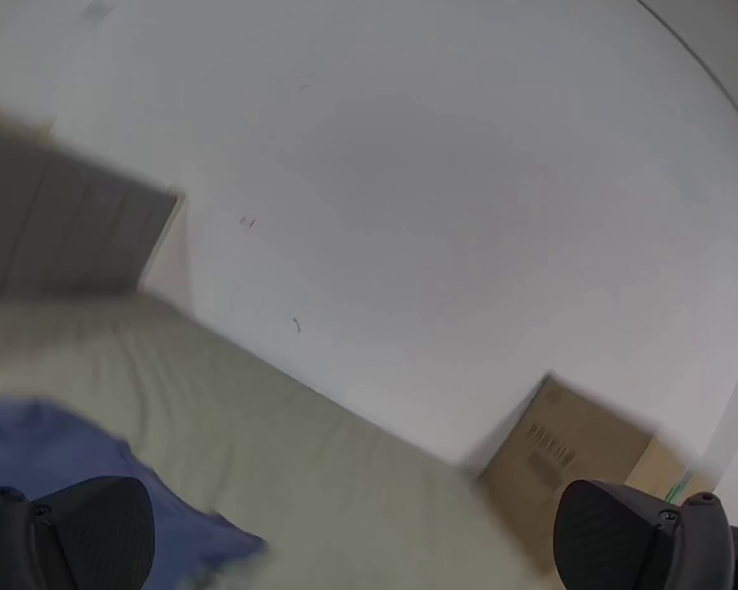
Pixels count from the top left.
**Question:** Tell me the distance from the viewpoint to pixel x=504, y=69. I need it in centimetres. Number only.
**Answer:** 123.1

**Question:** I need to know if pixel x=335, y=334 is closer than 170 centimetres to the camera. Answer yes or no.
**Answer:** yes

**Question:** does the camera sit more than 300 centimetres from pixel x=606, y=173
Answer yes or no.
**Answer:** no

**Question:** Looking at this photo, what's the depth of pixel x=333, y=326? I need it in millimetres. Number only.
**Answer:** 1239

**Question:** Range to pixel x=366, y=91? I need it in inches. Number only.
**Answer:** 47.7

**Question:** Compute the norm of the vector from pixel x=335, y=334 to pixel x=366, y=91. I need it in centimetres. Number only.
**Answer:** 90.6

